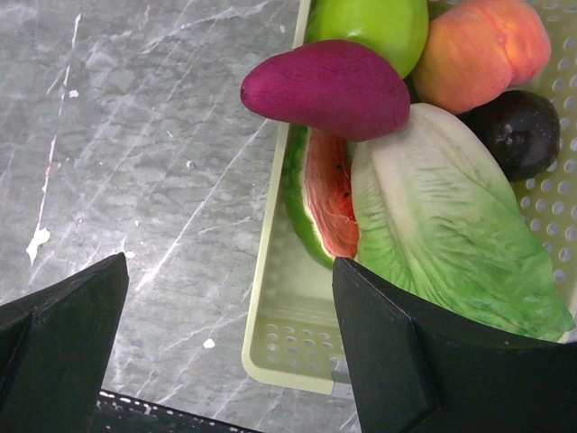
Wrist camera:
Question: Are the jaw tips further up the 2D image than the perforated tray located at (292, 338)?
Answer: Yes.

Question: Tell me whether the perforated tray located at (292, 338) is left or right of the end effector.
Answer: Right.

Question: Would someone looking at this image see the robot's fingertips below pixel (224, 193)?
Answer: Yes.

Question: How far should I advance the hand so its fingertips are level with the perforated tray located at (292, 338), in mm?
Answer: 43 mm.

